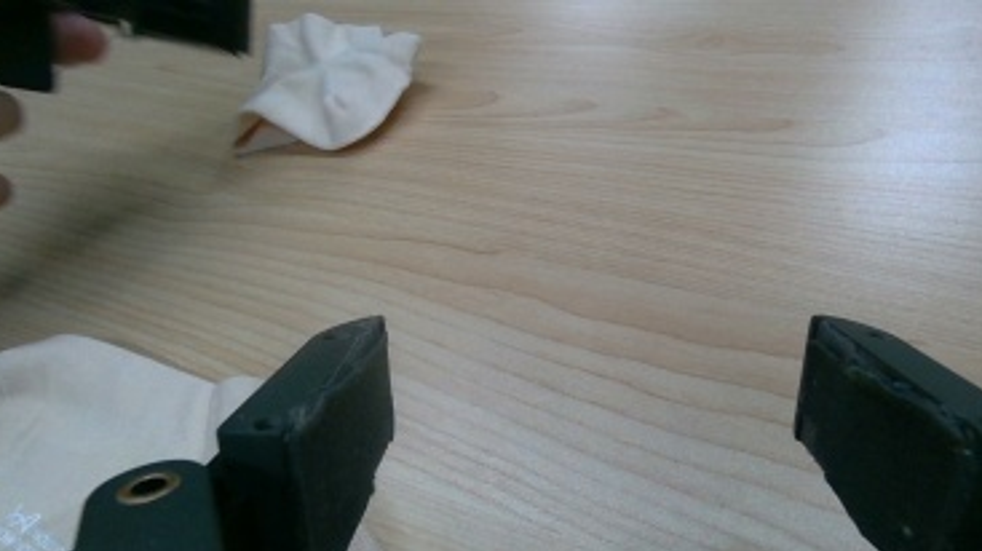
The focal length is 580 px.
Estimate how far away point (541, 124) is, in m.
0.260
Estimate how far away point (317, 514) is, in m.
0.070
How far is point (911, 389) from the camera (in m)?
0.073
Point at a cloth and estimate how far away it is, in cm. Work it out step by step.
Position in the image: (333, 86)
Edge pixels: (264, 80), (392, 106)
Size in the image = √((392 − 264)² + (106 − 80)²) = 131 px
True size ≈ 6.3 cm
Distance = focal length × true size / size in the image = 580 × 6.3 / 131 = 27.9 cm
